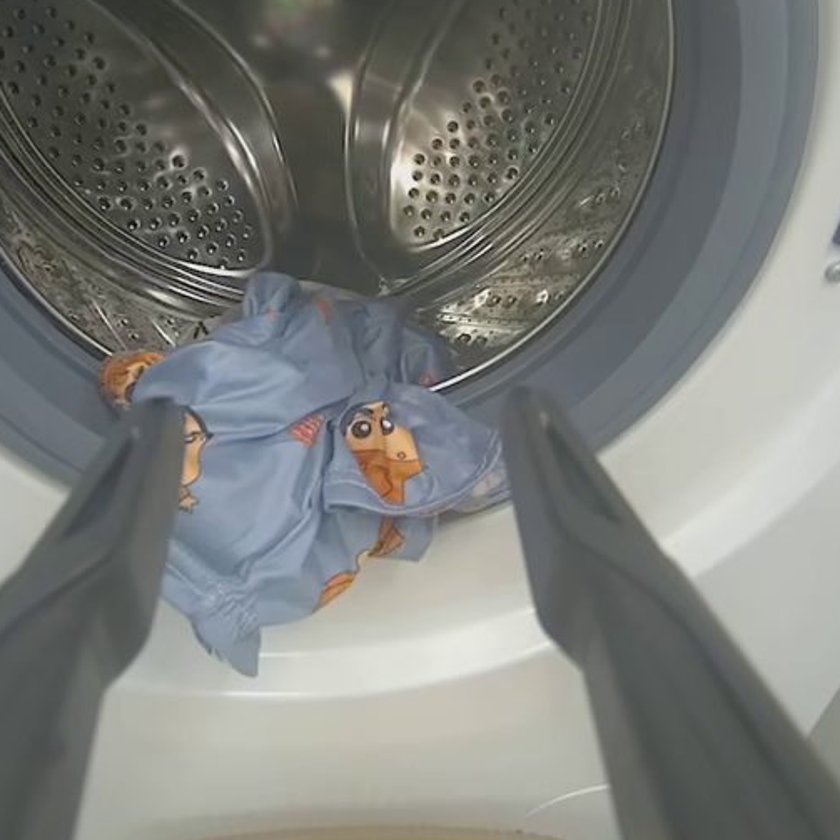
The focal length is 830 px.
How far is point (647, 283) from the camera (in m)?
0.331
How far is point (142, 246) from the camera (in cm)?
64.9
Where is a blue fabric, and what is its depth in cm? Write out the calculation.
Pixel: (339, 456)
Edge pixels: (208, 336), (365, 559)
Size in pixels = √((365 - 208)² + (559 - 336)²) = 273 px
Actual size ≈ 10.7 cm
Distance = focal length × actual size / size in pixels = 830 × 10.7 / 273 = 32.5 cm
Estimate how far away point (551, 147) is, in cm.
65.5
